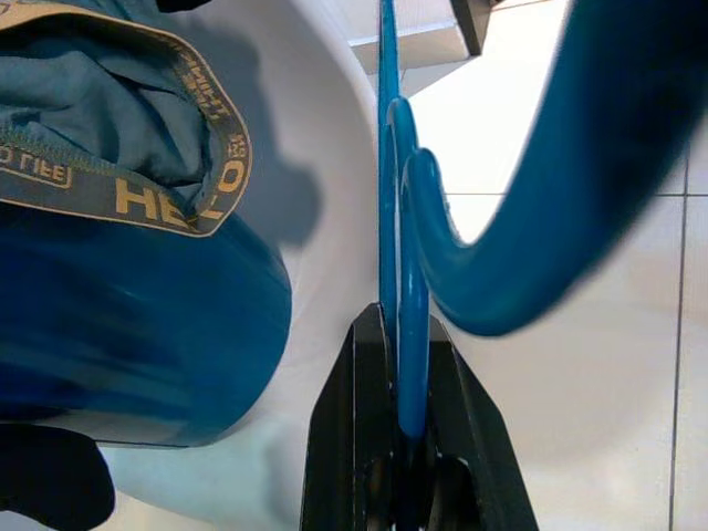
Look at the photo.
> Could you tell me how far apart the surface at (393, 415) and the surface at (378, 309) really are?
Close to 3 centimetres.
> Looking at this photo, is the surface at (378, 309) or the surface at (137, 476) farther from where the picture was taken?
The surface at (137, 476) is the farther one.
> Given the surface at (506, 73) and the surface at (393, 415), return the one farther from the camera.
The surface at (506, 73), by depth.
